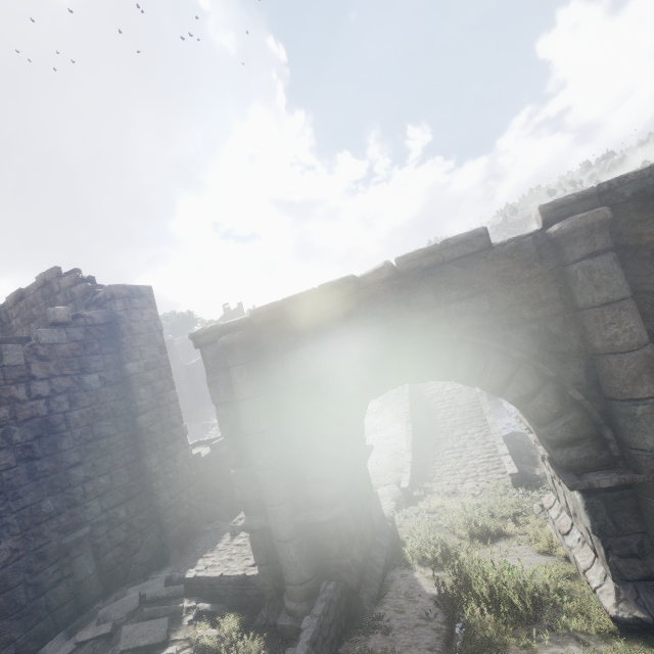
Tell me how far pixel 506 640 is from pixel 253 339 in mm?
5613

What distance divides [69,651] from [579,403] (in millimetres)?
9256

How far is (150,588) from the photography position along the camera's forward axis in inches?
273

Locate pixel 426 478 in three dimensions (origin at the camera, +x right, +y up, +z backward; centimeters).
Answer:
(413, -629, -1355)

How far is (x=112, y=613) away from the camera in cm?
628

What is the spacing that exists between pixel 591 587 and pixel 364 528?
3708 millimetres

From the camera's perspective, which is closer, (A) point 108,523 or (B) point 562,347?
(B) point 562,347

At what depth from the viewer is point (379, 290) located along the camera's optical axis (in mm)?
5371

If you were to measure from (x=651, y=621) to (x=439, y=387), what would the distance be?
14803mm

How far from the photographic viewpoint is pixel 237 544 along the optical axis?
26.2ft

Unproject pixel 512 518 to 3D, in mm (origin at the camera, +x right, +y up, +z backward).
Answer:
(4662, -4816, -8219)

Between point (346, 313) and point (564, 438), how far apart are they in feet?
12.0

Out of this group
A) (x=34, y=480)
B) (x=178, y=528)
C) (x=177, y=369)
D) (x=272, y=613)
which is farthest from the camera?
(x=177, y=369)

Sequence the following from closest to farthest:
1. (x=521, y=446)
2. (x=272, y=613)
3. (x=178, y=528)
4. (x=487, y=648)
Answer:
(x=487, y=648), (x=272, y=613), (x=178, y=528), (x=521, y=446)

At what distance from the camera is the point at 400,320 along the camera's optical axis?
5.30 meters

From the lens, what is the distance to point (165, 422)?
9.28 metres

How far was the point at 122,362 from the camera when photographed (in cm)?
889

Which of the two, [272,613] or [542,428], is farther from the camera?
[272,613]

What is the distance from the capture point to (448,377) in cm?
508

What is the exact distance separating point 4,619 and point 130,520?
246 centimetres

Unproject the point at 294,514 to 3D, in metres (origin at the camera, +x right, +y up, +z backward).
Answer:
(-0.57, -3.29, -5.74)

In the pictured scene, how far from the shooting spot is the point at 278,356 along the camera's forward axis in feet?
19.5

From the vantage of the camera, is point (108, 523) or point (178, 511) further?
point (178, 511)
